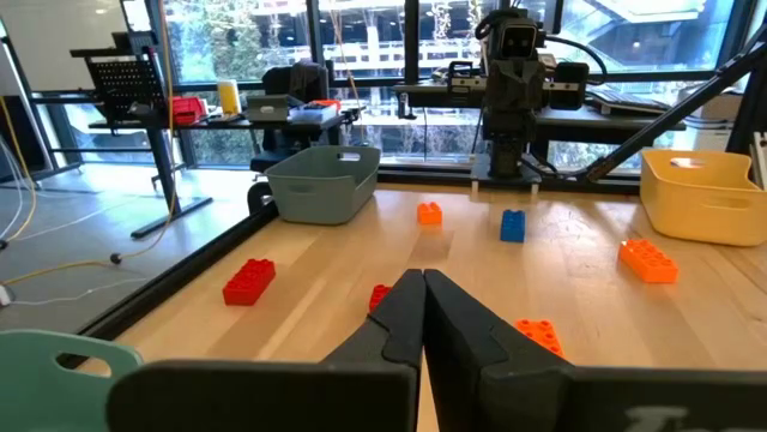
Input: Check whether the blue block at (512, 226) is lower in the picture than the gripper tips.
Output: No
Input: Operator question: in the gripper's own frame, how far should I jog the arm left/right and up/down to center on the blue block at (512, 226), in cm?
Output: Right: 15.8 centimeters, down: 13.2 centimeters
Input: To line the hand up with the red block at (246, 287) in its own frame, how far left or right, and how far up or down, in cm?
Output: Left: 15.9 centimeters, down: 15.0 centimeters
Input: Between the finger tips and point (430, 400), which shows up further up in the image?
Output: The finger tips
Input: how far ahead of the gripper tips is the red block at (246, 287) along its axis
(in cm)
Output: ~26.1 centimeters
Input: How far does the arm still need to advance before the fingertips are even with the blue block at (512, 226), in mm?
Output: ~396 millimeters
